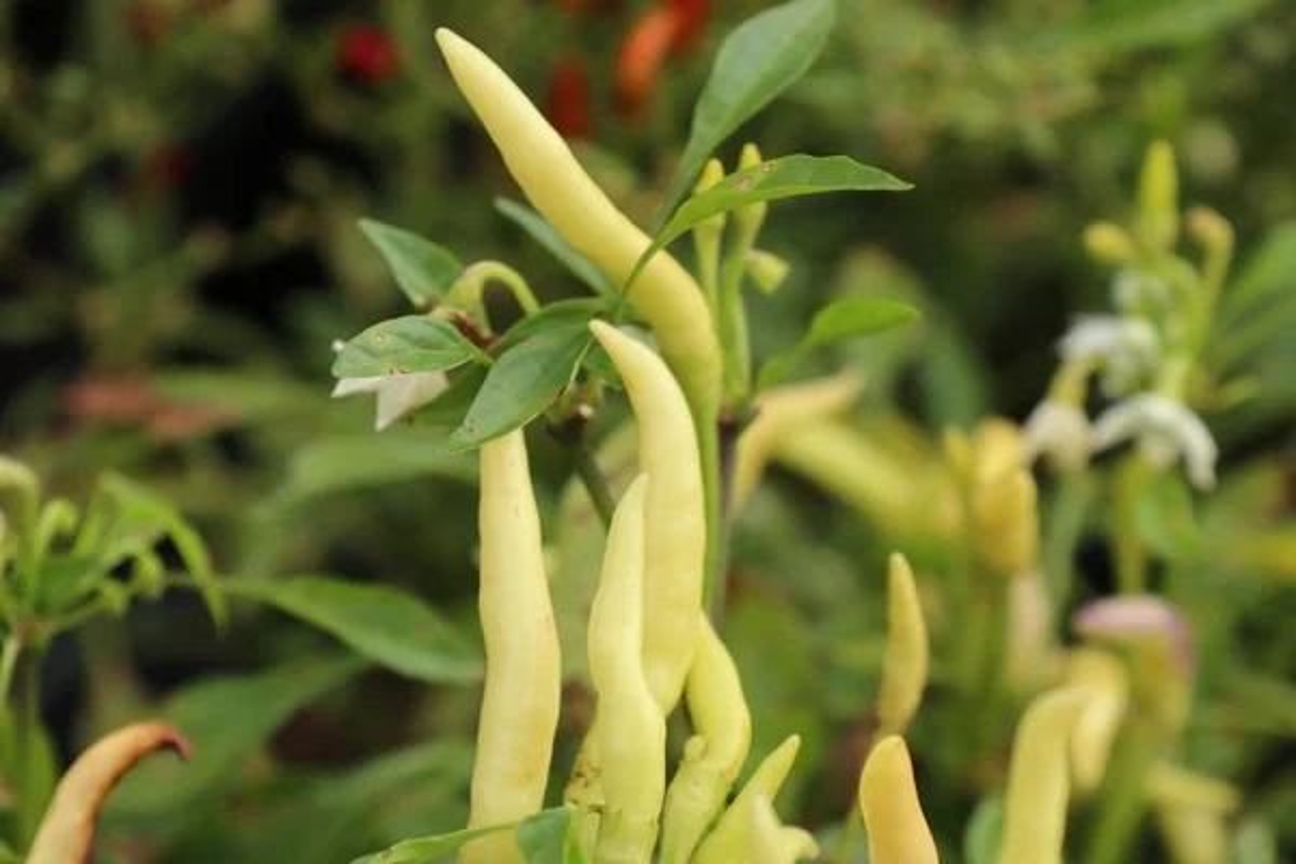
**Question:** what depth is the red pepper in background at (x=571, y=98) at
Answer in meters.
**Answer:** Around 0.601 meters.

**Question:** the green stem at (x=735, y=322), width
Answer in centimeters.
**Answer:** Around 0.4 centimeters.

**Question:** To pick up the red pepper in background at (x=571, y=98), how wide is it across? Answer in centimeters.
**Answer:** Around 0.9 centimeters.

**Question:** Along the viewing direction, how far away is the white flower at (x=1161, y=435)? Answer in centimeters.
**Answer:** Around 44.4 centimeters.

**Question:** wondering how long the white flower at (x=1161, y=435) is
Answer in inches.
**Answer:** Around 0.8 inches.

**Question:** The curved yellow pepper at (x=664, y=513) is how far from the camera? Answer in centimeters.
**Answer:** Around 30.7 centimeters.

